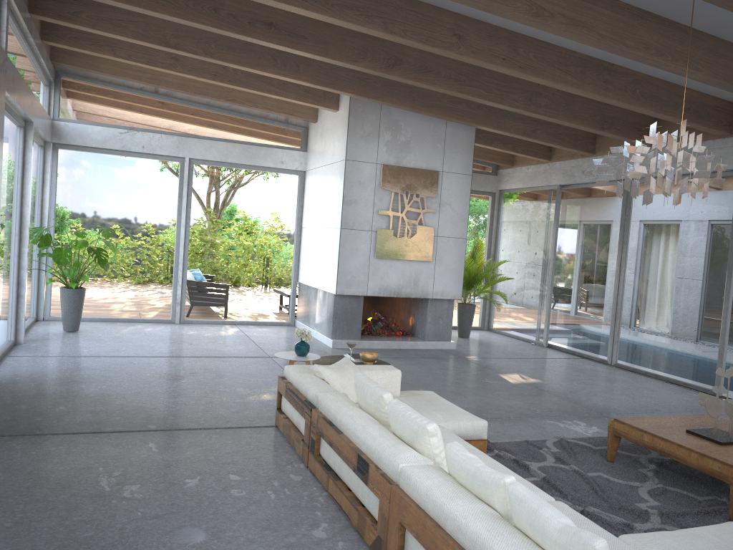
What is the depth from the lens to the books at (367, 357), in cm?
602.1
